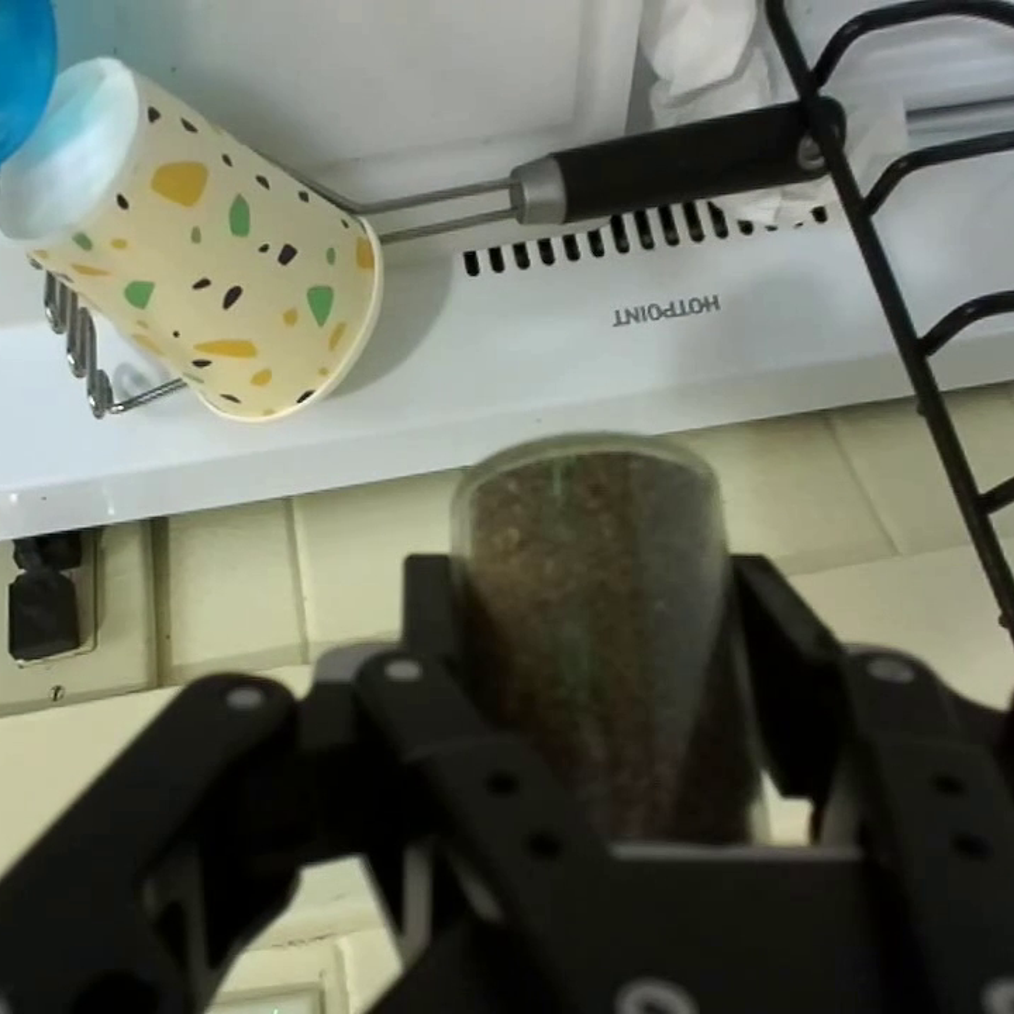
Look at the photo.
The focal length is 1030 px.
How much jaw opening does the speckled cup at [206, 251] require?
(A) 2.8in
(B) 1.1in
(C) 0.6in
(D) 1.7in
(A) 2.8in
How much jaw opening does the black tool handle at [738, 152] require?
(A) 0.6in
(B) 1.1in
(B) 1.1in
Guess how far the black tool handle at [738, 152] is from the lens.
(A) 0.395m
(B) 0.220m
(A) 0.395m
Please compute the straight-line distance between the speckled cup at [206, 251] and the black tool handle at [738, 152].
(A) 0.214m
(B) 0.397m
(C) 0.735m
(A) 0.214m
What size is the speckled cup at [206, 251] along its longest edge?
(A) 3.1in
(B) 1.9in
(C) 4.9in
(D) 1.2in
(C) 4.9in
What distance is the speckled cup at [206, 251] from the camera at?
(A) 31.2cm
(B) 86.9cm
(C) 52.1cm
(A) 31.2cm
